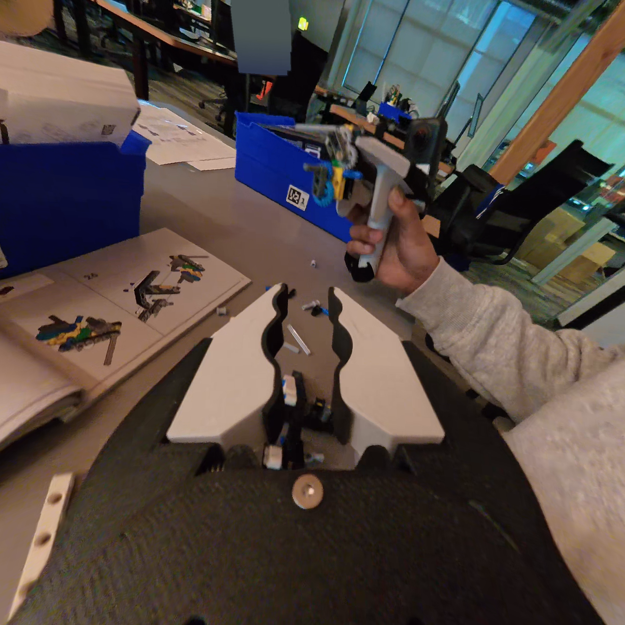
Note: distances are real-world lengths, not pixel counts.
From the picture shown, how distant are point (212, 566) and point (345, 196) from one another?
24.1cm

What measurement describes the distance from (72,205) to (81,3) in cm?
449.1

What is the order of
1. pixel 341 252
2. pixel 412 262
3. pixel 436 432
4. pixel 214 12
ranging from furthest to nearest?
pixel 214 12, pixel 341 252, pixel 412 262, pixel 436 432

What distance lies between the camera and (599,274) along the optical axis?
425.6cm

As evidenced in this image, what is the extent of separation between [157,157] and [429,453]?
1.827ft

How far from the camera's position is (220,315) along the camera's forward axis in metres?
0.259

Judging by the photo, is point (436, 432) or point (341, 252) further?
point (341, 252)

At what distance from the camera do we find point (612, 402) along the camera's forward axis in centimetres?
17.7

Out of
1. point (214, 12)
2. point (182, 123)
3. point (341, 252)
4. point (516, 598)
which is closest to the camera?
point (516, 598)

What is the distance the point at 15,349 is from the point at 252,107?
2.783 meters

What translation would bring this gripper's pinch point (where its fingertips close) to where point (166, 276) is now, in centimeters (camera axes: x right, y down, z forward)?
(-14.7, -2.2, 11.1)

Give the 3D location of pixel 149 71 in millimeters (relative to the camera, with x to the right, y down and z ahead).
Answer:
(-2216, -3274, 3567)

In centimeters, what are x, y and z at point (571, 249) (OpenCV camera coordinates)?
(295.0, -71.3, 298.4)

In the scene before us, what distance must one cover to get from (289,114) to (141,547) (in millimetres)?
2783

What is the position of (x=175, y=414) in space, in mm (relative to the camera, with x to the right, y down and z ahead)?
(-36, 26, 68)

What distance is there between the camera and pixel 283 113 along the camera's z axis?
2.175 metres

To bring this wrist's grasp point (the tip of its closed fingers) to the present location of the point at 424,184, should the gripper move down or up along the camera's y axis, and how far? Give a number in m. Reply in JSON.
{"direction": "up", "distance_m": 0.113}

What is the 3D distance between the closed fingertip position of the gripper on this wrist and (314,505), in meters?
0.114

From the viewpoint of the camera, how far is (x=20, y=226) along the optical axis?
0.623 feet

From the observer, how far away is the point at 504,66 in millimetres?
4905

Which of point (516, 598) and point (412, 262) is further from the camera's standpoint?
point (412, 262)

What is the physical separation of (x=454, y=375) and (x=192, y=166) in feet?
2.362

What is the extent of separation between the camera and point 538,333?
0.309 metres

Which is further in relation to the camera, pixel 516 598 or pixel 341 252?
pixel 341 252

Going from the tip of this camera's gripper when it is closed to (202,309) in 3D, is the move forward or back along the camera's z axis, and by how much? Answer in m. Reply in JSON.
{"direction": "forward", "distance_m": 0.098}

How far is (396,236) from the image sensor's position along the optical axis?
309 millimetres

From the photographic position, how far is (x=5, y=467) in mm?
138
